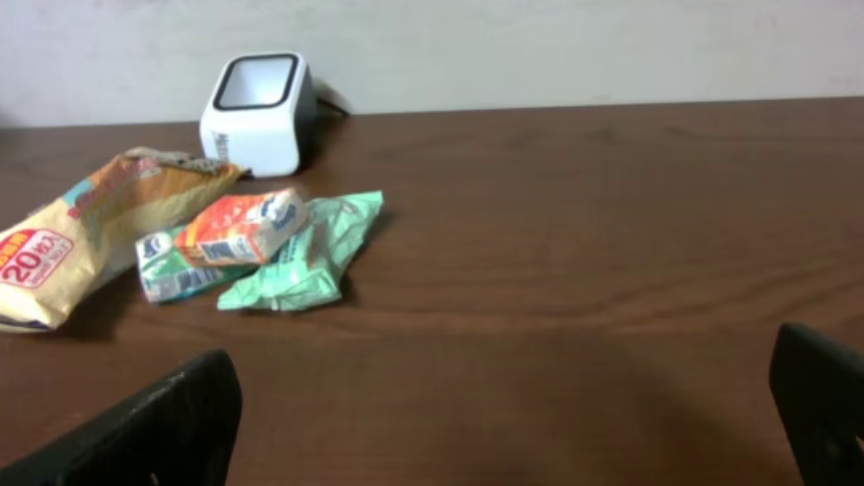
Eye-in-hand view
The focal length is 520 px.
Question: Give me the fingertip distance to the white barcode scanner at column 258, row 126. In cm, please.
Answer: 43.9

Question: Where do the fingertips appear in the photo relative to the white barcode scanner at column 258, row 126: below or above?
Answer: below

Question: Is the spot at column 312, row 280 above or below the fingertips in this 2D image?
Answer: above

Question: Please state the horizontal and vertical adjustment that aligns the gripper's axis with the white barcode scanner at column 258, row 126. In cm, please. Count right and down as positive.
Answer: (-21.2, 6.8)

